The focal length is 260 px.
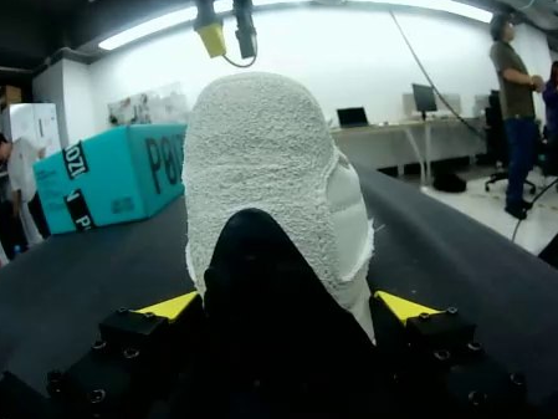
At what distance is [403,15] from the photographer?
261.3cm

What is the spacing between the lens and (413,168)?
3.268m

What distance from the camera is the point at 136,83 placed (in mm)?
2848

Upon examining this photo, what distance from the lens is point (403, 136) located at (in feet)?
10.093

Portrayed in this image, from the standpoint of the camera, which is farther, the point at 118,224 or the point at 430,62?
the point at 430,62

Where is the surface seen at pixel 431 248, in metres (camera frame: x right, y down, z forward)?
(0.118, 0.031, 0.177)

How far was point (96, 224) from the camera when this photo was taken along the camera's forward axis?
394 mm

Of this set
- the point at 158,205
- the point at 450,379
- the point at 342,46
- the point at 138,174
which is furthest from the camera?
the point at 342,46

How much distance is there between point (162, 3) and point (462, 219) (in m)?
3.473

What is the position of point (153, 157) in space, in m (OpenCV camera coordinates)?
(-0.229, -0.093, 0.433)

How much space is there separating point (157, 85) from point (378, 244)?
354.6 centimetres

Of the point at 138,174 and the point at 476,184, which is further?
the point at 476,184

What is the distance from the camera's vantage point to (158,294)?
0.182 meters

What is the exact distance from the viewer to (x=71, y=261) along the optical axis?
0.860 feet

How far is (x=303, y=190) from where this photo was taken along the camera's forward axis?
93mm

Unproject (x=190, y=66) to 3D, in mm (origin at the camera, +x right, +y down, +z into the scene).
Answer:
(-1131, -1787, 2828)

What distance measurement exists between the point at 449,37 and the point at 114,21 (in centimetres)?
463.1

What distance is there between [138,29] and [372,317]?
3543 mm

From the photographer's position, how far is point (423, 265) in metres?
0.159

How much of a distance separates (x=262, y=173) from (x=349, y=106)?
129.61 inches

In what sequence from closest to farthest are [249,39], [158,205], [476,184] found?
[249,39] < [158,205] < [476,184]

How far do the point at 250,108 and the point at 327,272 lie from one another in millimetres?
66

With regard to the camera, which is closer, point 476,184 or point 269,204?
point 269,204
